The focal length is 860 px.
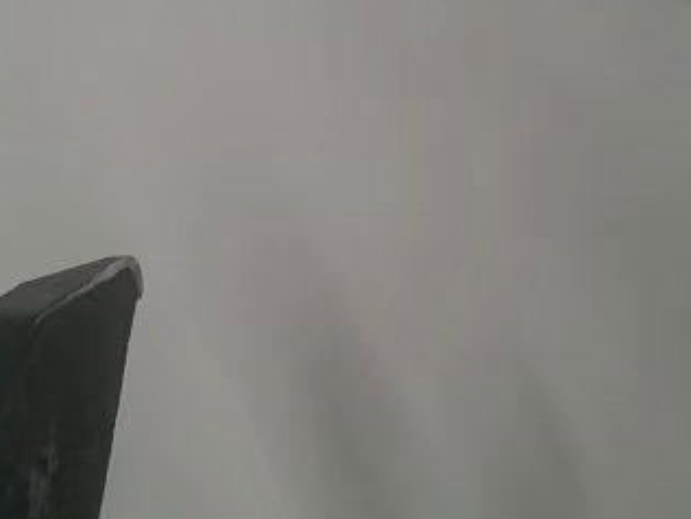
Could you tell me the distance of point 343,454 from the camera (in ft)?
0.501

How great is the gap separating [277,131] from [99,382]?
91mm

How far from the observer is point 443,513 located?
0.485ft

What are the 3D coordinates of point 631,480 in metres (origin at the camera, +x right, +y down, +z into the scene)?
(0.047, 0.036, 0.142)

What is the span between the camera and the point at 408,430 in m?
0.152

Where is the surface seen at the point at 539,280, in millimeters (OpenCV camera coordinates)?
(35, 4, 155)

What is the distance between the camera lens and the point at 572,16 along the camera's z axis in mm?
169

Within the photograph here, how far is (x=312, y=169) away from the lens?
0.548 feet

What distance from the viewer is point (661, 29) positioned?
0.545 feet

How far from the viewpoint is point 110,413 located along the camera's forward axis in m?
0.091

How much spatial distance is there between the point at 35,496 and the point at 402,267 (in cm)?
9.7

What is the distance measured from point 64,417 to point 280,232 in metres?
0.090

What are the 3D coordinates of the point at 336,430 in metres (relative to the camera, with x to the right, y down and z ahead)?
(-0.001, 0.030, 0.154)

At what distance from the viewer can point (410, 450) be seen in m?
0.151

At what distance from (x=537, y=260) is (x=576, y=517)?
1.74 inches

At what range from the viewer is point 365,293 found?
159 millimetres

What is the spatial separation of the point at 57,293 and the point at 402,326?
84 mm
